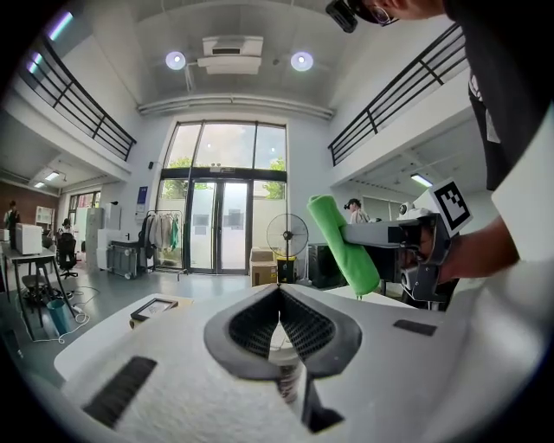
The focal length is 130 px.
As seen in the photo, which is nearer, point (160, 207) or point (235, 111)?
point (160, 207)

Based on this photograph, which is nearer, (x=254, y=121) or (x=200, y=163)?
(x=200, y=163)

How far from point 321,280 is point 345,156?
10.269ft

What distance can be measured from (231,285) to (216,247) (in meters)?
1.07

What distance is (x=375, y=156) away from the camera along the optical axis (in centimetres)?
194.3

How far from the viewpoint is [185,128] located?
3207 millimetres

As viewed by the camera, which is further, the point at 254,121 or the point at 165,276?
the point at 254,121

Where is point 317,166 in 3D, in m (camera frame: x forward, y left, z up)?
(3.508, -1.162, 1.522)

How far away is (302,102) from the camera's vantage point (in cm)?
312.1

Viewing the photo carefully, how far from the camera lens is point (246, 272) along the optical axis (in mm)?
3120

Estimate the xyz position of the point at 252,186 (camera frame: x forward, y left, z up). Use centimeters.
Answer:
(337.6, 64.9, 87.8)

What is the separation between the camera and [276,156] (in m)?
3.61

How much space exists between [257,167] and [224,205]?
137.7cm

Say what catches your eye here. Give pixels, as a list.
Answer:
- cup (288, 369)

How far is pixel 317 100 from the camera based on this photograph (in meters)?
3.23

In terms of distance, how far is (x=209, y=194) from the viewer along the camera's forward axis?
3162mm

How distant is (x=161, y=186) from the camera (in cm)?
288.3

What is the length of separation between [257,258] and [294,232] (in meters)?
0.99
